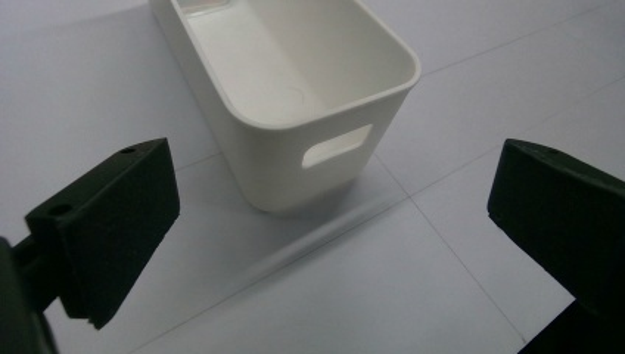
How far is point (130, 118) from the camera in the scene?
0.764 ft

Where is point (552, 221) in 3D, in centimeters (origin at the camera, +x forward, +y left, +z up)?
(6.9, -5.2, -1.0)

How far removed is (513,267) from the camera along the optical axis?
0.679 ft

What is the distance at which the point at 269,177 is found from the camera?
159mm

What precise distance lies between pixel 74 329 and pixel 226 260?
8.0 cm

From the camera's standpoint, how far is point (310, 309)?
17.9cm

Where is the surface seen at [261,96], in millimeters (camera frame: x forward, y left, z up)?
(257, 41, 65)

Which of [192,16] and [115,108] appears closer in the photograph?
[115,108]

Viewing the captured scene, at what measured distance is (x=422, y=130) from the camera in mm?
260

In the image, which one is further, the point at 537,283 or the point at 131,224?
the point at 537,283

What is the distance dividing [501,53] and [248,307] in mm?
342

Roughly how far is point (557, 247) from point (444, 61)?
28.5 cm

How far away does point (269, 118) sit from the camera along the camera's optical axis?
9.72 inches

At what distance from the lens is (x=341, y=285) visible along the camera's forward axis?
188mm

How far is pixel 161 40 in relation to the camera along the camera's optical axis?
0.281 meters

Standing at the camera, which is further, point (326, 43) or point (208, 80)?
point (326, 43)

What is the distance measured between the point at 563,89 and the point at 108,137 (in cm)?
40.3
